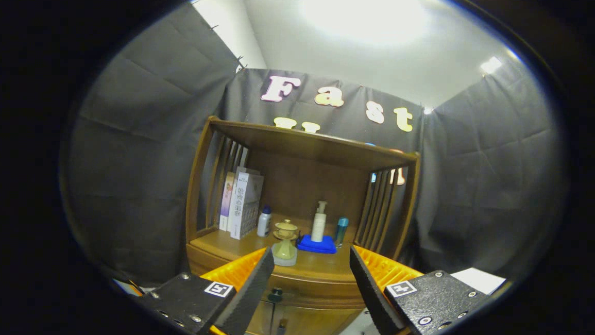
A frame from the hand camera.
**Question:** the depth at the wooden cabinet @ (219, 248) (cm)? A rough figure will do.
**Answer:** About 39 cm.

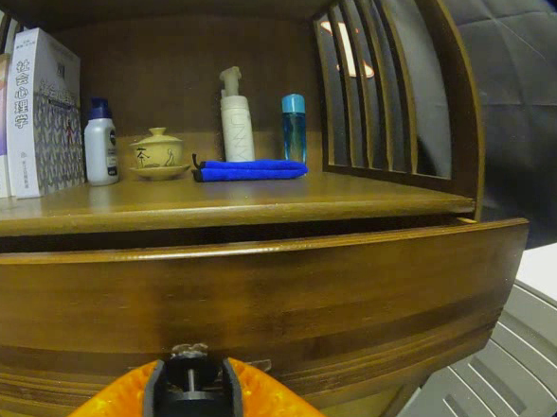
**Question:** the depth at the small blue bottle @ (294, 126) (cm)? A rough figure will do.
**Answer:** About 46 cm.

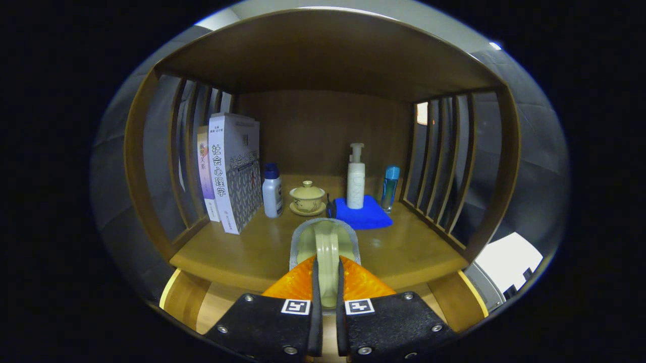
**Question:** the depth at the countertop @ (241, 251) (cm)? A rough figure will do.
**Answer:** About 24 cm.

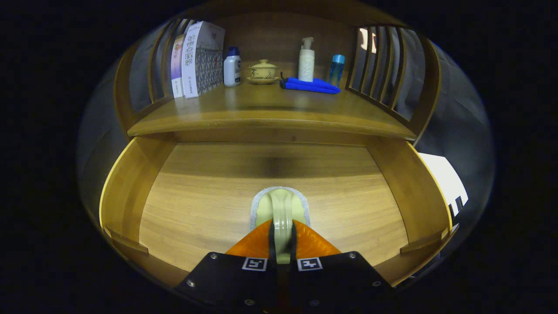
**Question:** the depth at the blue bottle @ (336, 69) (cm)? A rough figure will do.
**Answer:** About 29 cm.

